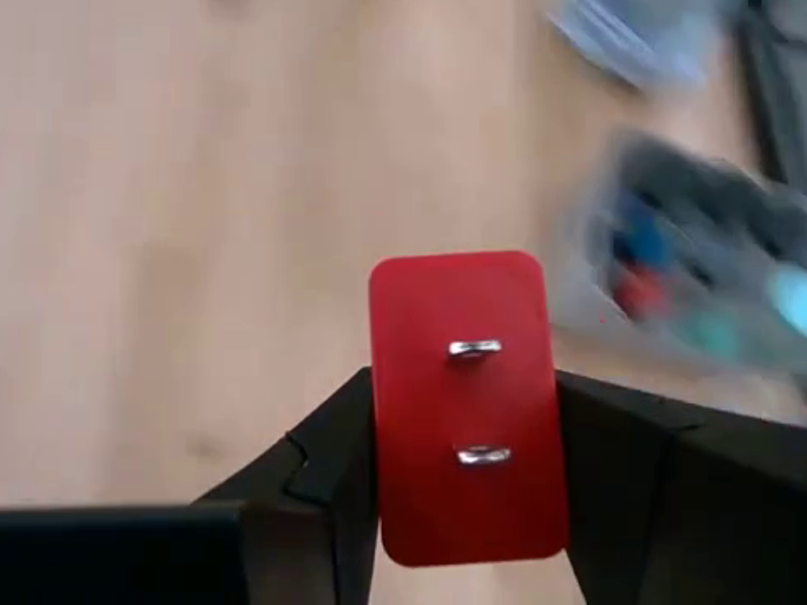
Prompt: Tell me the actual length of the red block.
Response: 0.047 metres

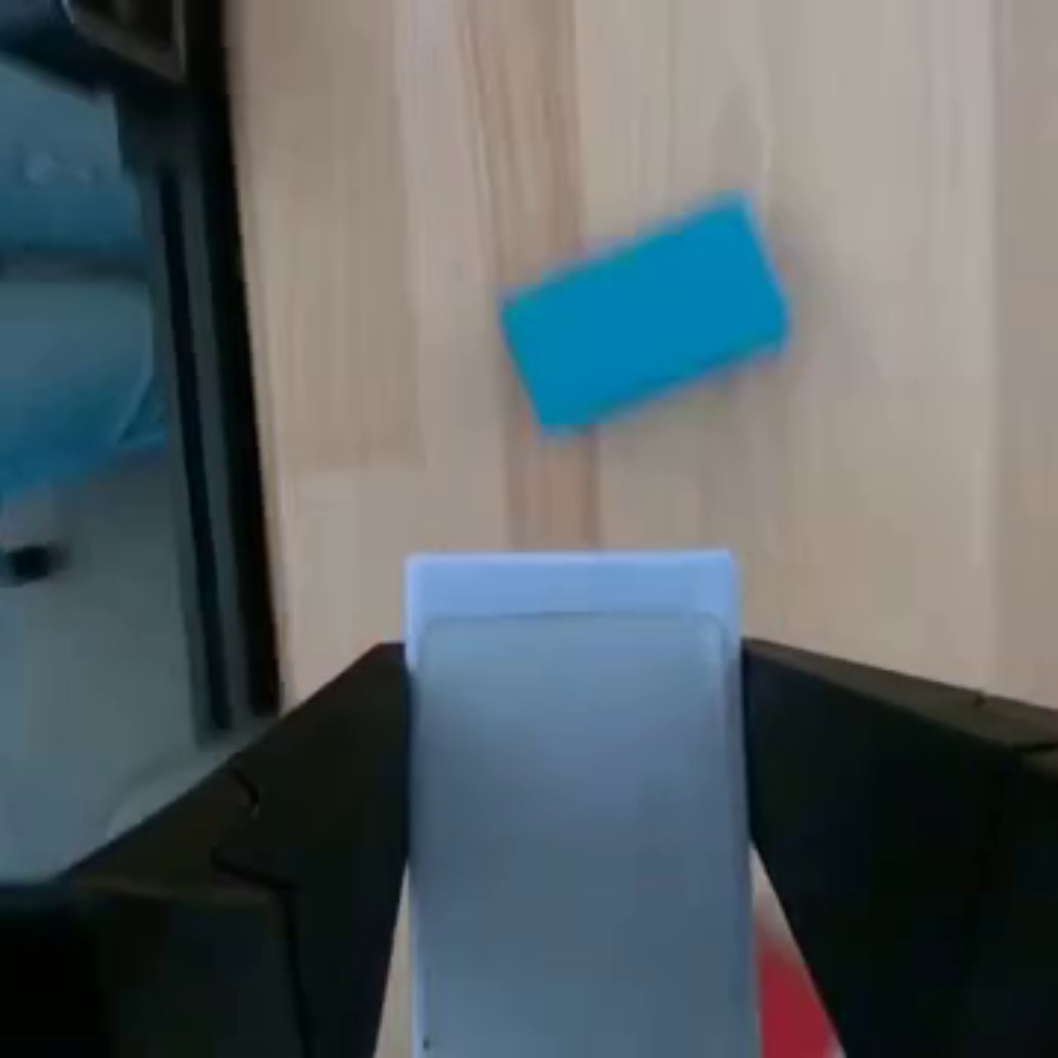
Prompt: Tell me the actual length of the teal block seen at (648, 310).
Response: 0.063 metres

